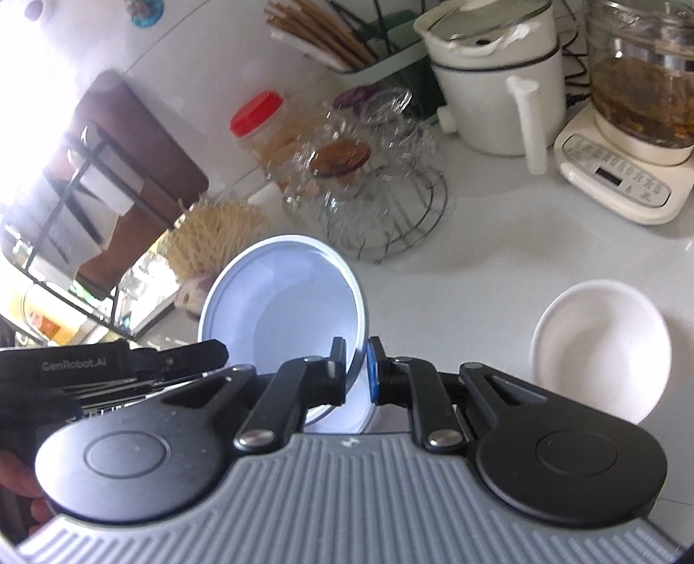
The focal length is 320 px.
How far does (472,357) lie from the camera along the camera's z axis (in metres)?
0.263

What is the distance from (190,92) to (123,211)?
0.712 feet

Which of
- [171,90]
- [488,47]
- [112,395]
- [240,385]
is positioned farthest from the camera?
[171,90]

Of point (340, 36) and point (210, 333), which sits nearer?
point (210, 333)

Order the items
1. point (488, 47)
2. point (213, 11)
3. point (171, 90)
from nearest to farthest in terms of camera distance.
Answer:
1. point (488, 47)
2. point (213, 11)
3. point (171, 90)

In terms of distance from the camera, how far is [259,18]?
0.363m

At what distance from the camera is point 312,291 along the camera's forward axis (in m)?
0.185

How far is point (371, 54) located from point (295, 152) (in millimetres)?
207

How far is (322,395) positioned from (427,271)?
253 millimetres

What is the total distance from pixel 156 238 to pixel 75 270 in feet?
0.567

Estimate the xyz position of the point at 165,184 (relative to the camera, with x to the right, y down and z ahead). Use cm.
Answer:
(-30.2, -13.6, 44.5)

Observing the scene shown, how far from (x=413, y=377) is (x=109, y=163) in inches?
18.69

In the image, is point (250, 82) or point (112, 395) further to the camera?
point (250, 82)

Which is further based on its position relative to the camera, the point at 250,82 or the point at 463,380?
the point at 250,82

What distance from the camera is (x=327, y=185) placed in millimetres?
307

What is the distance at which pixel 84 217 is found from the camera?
0.364 metres

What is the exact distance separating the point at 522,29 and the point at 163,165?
51.7cm

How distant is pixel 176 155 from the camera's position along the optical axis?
1.433 feet

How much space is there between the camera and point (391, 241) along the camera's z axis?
1.195ft

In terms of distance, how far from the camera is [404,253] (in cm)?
35.6

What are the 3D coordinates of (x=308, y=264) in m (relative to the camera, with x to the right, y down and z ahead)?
(-0.025, -0.002, 0.180)

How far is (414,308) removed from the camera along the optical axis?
0.316m

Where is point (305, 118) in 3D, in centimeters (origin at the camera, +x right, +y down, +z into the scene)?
(-7.1, -22.4, 44.1)
